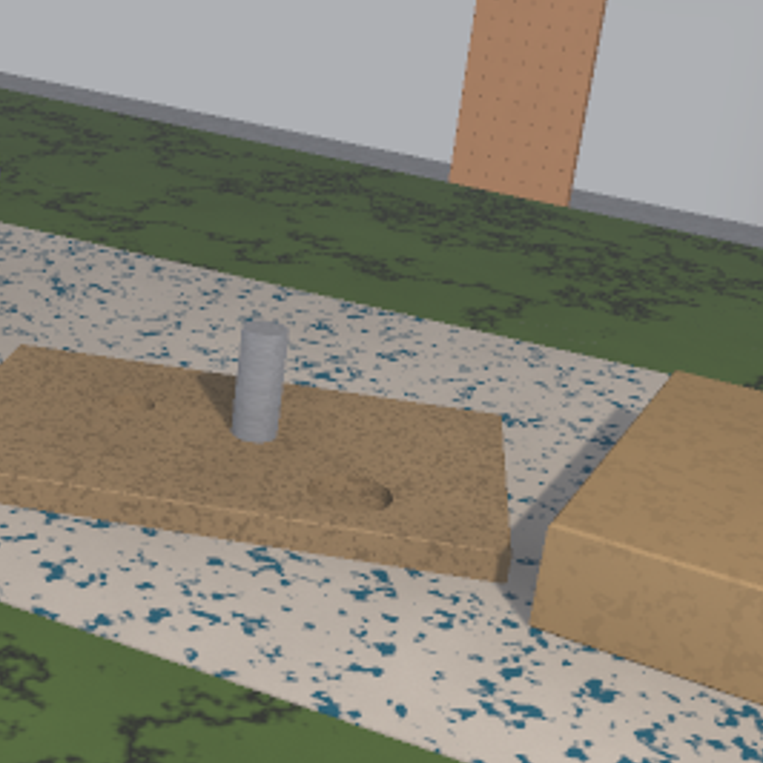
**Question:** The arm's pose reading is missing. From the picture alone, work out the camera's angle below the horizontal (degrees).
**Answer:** 20°

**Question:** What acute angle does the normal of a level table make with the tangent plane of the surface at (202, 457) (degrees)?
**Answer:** 90°

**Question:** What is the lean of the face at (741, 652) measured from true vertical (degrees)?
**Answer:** 0°

